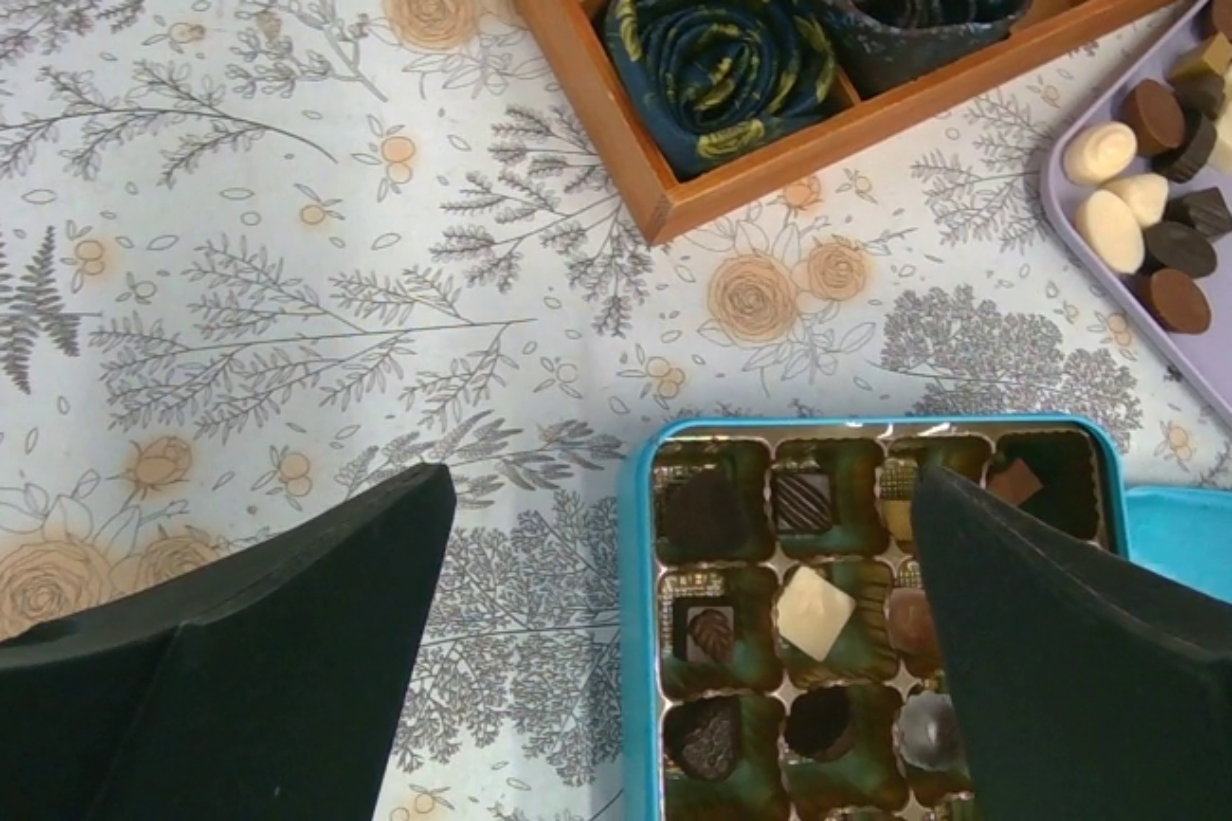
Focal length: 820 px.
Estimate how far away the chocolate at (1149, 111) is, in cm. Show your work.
Actual span: about 3.4 cm
Endpoints: (1137, 85), (1168, 148)
Span in the image = sqrt((1168 - 1137)^2 + (148 - 85)^2) = 70 px
Depth = focal length * actual span / span in the image = 820 * 3.4 / 70 = 39.8 cm
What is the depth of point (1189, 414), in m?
0.382
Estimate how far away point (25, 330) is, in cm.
28.7
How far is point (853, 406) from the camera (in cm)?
34.7
